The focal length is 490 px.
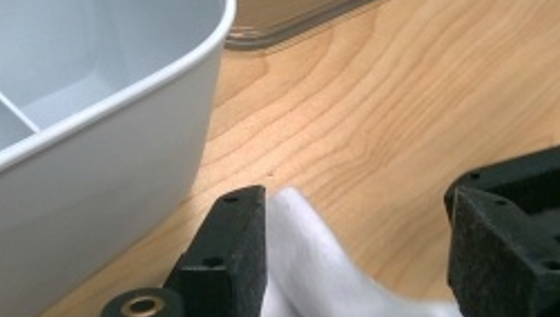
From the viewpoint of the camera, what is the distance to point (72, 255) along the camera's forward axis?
7.95 inches

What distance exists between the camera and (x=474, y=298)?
9.1cm

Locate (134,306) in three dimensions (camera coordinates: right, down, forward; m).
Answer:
(-0.021, 0.022, 0.072)

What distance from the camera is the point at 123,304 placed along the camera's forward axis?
0.235ft

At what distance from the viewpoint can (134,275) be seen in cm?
22.9

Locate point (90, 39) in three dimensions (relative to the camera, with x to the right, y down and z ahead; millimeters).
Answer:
(-109, -68, 295)

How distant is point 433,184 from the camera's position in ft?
1.01

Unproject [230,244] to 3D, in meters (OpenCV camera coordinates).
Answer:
(-0.008, 0.015, 0.083)

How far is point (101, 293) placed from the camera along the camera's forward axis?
22.1 cm

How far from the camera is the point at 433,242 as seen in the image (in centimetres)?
28.2

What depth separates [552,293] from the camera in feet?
0.23

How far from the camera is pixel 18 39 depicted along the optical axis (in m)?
0.27
